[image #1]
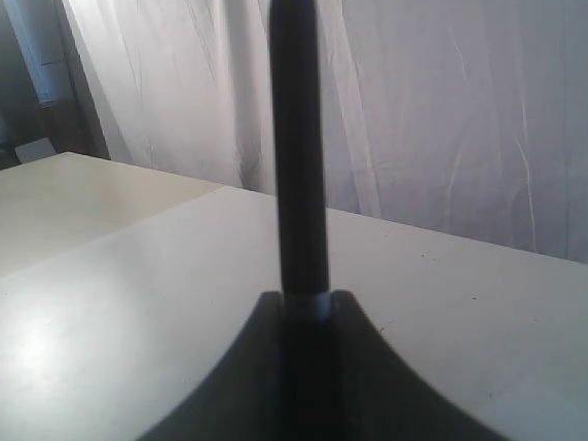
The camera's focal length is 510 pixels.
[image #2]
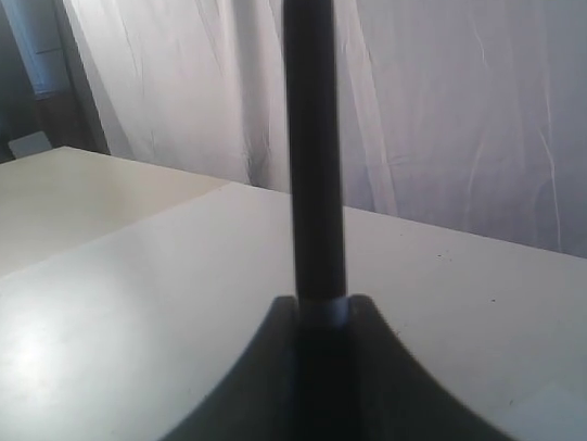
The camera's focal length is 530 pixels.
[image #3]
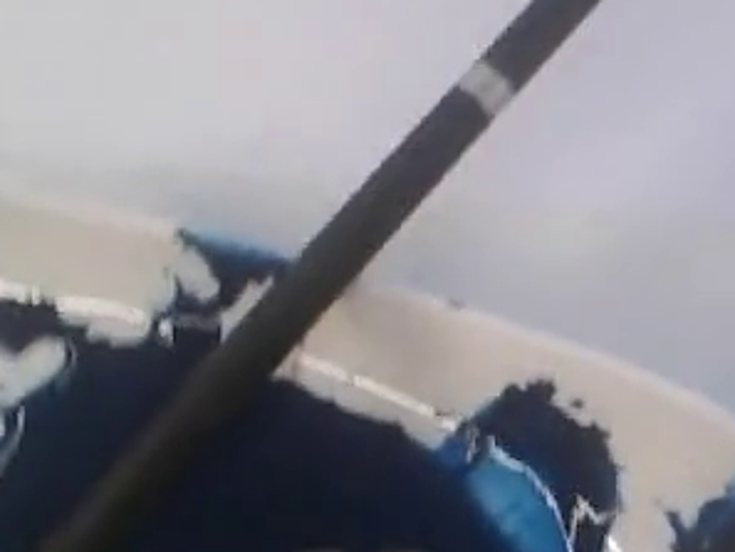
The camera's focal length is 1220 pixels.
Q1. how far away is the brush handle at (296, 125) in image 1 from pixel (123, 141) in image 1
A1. Straight line: 2.33 m.

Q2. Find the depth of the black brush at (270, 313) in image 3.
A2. Roughly 0.23 m from the viewpoint.

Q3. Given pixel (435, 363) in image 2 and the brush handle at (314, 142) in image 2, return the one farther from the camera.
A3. My answer is pixel (435, 363) in image 2.

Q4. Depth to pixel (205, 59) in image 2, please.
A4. Around 1.47 m.

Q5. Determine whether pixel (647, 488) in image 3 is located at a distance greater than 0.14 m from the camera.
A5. yes

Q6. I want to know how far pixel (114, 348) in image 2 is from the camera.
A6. Maybe 0.72 m.

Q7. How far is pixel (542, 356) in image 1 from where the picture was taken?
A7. Roughly 0.52 m from the viewpoint.

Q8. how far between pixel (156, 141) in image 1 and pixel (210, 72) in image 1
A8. Somewhere around 0.61 m.

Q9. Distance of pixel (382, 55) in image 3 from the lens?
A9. Depth: 0.26 m.

